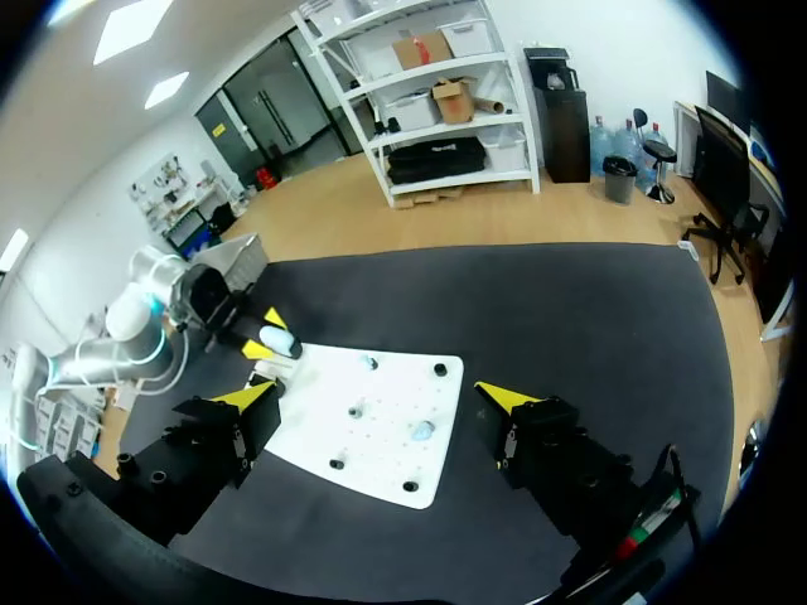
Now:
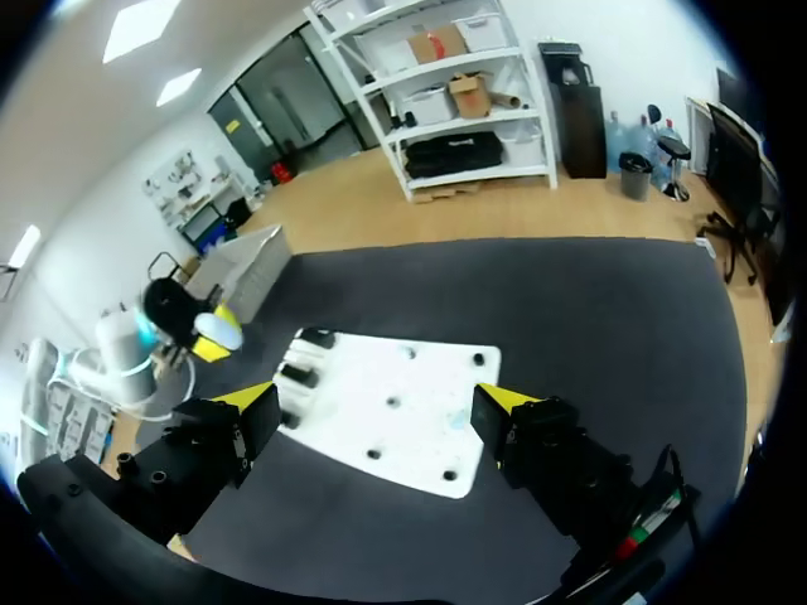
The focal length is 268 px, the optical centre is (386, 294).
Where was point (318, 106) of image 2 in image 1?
[304, 111]
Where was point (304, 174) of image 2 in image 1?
[288, 179]
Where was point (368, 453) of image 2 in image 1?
[331, 462]
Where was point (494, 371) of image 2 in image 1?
[457, 381]
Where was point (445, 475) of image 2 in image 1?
[406, 486]
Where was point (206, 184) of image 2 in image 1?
[191, 189]
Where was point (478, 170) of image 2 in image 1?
[460, 176]
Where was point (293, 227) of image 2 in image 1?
[274, 234]
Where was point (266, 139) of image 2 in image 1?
[251, 143]
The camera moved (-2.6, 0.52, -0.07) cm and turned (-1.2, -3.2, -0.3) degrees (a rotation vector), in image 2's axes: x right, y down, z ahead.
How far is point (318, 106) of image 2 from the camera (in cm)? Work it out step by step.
Match in image 1: (304, 111)
Lens distortion: too large to triangulate
Depth by eye ≈ 296.0 cm
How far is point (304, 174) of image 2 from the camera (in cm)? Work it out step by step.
Match in image 1: (288, 179)
Lens distortion: too large to triangulate
Depth by eye ≈ 388.8 cm
